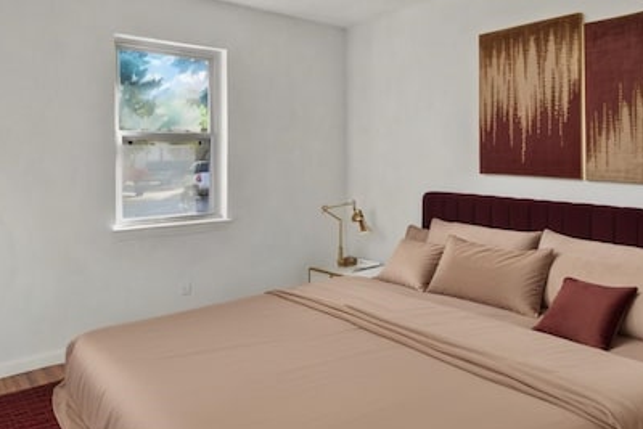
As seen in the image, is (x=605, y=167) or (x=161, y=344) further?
(x=605, y=167)

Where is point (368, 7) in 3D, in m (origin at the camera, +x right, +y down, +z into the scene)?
(0.38, -1.66, 4.31)

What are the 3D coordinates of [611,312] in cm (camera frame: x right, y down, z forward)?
(131, 44, 255)

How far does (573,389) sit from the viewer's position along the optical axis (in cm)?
197

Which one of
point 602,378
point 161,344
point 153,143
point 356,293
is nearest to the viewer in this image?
point 602,378

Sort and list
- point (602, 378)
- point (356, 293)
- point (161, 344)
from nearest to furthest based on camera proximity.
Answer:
point (602, 378)
point (161, 344)
point (356, 293)

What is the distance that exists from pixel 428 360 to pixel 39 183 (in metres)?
2.62

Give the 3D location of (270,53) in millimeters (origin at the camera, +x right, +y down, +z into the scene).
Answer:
(-427, -1346, 4498)

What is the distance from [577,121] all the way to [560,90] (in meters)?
0.23

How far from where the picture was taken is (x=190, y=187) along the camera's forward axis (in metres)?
4.27

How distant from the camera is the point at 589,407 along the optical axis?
74.0 inches

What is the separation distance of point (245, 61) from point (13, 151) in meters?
1.86

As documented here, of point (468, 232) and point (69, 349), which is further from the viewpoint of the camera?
point (468, 232)

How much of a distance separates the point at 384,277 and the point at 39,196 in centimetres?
232

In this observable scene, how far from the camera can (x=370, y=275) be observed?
4215 millimetres

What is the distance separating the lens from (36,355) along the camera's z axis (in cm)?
349

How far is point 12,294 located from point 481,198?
316 cm

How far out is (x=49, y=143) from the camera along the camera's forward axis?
3.43 m

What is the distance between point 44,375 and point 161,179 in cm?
154

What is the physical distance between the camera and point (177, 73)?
411 cm

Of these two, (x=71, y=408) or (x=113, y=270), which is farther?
(x=113, y=270)

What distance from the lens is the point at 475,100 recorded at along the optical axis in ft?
13.0

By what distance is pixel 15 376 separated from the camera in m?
3.39
